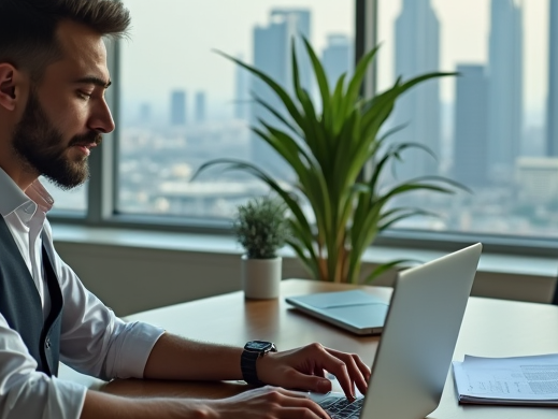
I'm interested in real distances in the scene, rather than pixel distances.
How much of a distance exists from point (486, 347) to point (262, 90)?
267cm

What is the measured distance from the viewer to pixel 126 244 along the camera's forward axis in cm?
454

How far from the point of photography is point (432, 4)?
4.32 meters

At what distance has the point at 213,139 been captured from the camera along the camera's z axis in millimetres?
4791

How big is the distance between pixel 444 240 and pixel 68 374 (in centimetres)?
153

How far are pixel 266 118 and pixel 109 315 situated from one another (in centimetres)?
279

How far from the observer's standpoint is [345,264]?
12.6ft

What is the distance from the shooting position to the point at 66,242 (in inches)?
184

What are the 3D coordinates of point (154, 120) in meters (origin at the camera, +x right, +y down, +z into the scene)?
(-0.56, -0.40, 4.90)

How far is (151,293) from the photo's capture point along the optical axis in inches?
179

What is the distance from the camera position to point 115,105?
16.3ft

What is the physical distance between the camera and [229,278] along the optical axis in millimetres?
4368

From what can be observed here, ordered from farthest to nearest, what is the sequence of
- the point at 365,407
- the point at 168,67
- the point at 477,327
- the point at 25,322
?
the point at 168,67, the point at 477,327, the point at 25,322, the point at 365,407

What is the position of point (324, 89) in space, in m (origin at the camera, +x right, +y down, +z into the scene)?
(0.16, -0.41, 3.74)

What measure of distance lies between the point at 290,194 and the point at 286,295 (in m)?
1.12

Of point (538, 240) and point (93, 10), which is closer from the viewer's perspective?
point (93, 10)

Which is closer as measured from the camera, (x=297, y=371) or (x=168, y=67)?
(x=297, y=371)

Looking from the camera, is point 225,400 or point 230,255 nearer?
point 225,400

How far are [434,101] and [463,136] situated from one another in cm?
19

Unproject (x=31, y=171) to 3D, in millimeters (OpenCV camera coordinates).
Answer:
(-394, -61, 1736)

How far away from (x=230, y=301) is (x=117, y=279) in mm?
2023

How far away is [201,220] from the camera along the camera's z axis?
4839 mm

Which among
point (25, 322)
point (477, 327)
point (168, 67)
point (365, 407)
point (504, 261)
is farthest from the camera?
point (168, 67)
